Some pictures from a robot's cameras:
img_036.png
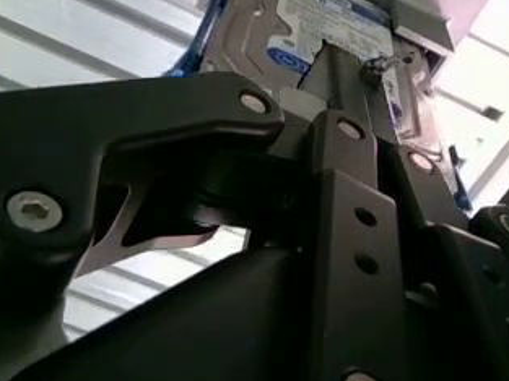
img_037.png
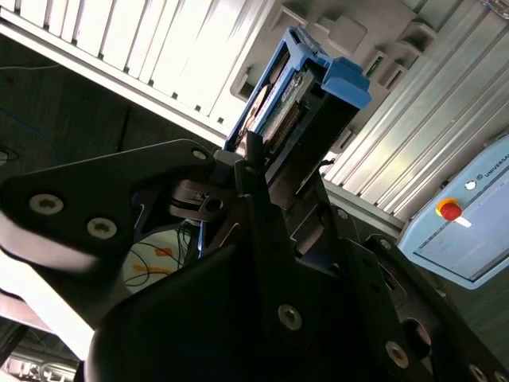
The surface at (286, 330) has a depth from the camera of 64 millimetres.
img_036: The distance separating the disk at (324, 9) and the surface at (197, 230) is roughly 209 millimetres.
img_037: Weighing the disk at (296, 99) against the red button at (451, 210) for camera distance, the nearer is the disk.
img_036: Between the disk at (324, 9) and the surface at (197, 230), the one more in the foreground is the surface at (197, 230).
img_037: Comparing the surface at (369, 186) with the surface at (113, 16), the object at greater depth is the surface at (369, 186).
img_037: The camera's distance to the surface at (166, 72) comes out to 470 millimetres.
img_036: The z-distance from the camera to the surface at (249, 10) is 258 millimetres.
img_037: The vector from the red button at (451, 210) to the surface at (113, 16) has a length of 587 millimetres.
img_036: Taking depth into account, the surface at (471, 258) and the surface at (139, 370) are 51 millimetres apart.
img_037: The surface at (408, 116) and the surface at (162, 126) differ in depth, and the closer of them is the surface at (408, 116).
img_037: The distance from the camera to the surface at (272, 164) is 143 millimetres.
